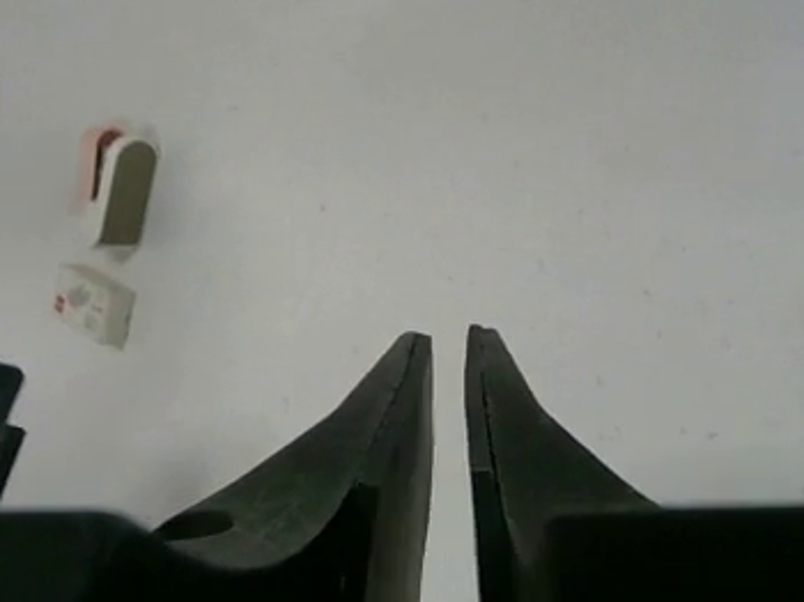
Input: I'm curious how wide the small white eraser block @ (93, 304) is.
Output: approx. 3.2 centimetres
